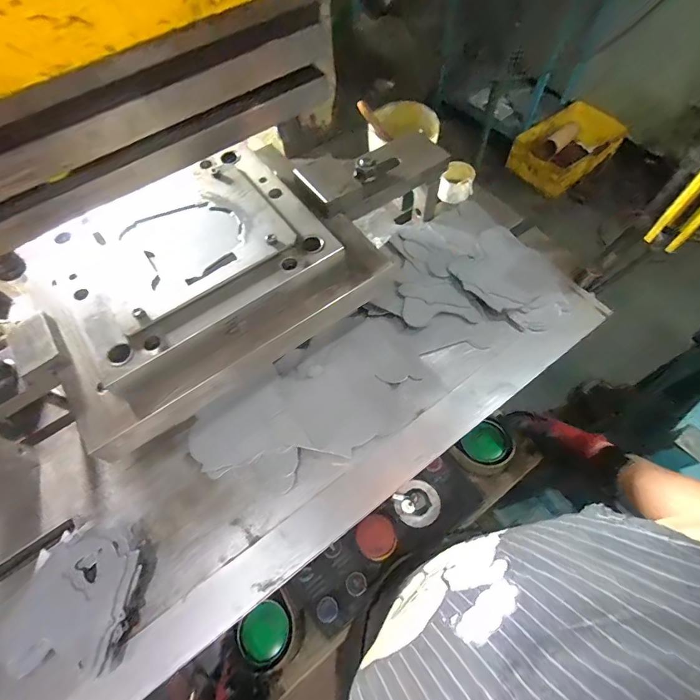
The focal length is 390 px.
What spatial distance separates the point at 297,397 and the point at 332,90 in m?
0.67

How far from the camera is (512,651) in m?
0.21

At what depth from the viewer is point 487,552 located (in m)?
0.29

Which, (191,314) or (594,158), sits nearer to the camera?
(191,314)

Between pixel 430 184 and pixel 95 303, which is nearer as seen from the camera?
pixel 95 303

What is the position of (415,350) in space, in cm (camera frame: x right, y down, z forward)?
(10.6, 0.1, 63.1)

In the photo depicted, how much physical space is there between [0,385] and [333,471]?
0.45 metres

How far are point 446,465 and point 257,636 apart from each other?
14.25 inches

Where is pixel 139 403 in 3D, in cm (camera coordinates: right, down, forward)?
(-24.9, 6.3, 46.1)

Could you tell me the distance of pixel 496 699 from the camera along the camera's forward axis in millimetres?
194

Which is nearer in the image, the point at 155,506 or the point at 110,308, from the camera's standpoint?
the point at 110,308

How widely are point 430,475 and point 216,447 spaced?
1.108 feet

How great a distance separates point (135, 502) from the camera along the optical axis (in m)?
0.56

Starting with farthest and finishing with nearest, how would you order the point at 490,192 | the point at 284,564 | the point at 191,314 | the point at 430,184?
the point at 490,192 > the point at 430,184 > the point at 284,564 > the point at 191,314

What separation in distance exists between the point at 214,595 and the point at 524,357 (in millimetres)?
568

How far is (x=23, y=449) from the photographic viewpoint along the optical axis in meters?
0.58

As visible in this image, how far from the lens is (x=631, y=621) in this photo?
0.635ft

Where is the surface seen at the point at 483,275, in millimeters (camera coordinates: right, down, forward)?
(228, -127, 665)

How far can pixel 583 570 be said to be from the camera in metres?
0.23

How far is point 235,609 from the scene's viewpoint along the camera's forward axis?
49.9 centimetres

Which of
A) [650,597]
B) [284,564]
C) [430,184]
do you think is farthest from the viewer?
[430,184]

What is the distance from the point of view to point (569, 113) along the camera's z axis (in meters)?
2.04

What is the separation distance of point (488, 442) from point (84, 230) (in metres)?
0.67
